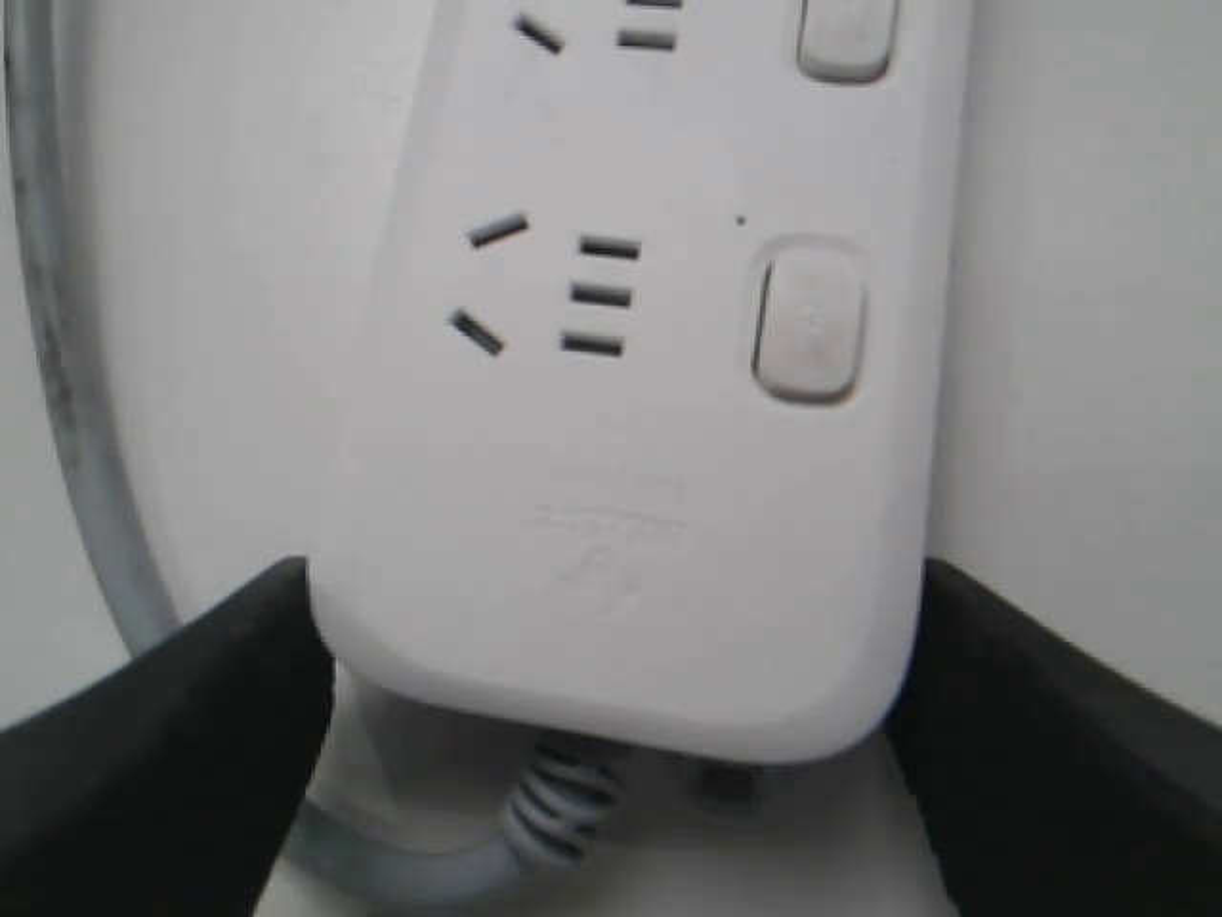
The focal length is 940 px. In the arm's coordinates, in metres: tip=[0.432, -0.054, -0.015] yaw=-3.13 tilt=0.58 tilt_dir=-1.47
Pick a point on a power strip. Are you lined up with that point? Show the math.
Power strip: at (629, 476)
Spot straight below the gripper: (620, 666)
Gap right in the picture ≈ 0.002 m
Gap up in the picture ≈ 0.021 m
Picture right, in the arm's axes = (cos(yaw), sin(yaw)) = (cos(-3.13), sin(-3.13)) = (-1.000, -0.012)
Picture up, in the arm's axes = (-sin(yaw), cos(yaw)) = (0.012, -1.000)
Move = gap right * picture right + gap up * picture up = 0.002 * (-1.000, -0.012) + 0.021 * (0.012, -1.000) = (-0.002, -0.021) m
New position = tip + move = (0.432, -0.054) + (-0.002, -0.021) = (0.430, -0.075) m
Distance to move = sqrt((-0.002)^2 + (-0.021)^2) = 0.021 m
Lined up (within 0.02 m)? 0.021 >= 0.02, so no
